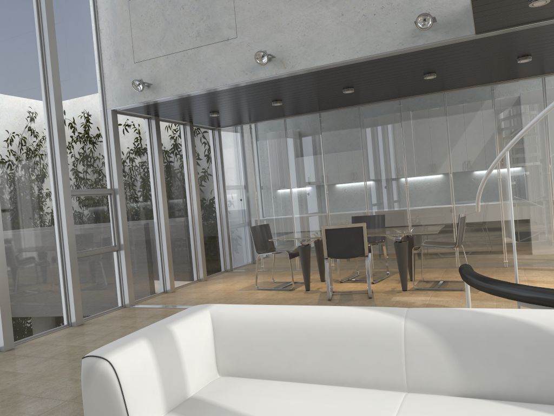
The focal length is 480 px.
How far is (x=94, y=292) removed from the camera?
6.12 metres

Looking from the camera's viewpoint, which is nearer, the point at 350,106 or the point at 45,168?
the point at 45,168

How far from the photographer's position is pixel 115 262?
255 inches

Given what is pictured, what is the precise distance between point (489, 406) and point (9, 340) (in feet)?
15.4

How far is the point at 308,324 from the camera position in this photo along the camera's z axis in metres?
2.44

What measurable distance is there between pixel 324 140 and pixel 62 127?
4117 millimetres

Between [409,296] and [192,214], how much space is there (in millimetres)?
4002

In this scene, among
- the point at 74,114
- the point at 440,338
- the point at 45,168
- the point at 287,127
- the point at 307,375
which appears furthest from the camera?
the point at 287,127

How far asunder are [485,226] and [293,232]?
3.12 metres

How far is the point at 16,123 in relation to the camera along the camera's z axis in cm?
528

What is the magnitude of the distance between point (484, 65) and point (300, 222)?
3869mm

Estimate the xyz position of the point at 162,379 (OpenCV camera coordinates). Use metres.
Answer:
(-0.54, 0.80, 2.23)

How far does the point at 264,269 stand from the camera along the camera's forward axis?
8.69 metres

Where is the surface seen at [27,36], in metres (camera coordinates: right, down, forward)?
(-2.85, -1.96, 5.48)

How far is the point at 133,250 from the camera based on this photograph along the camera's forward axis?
6.82 metres

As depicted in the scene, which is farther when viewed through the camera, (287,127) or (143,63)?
(287,127)

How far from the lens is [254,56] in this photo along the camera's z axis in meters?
5.29

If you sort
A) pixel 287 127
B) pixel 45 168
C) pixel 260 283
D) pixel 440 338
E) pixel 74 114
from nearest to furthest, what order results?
pixel 440 338 → pixel 45 168 → pixel 74 114 → pixel 260 283 → pixel 287 127

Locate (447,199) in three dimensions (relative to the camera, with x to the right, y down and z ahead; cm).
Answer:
(262, -14, 738)

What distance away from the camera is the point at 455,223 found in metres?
7.36

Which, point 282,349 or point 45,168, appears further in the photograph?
point 45,168

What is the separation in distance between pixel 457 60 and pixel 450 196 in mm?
2461

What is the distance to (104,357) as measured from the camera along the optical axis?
208 cm
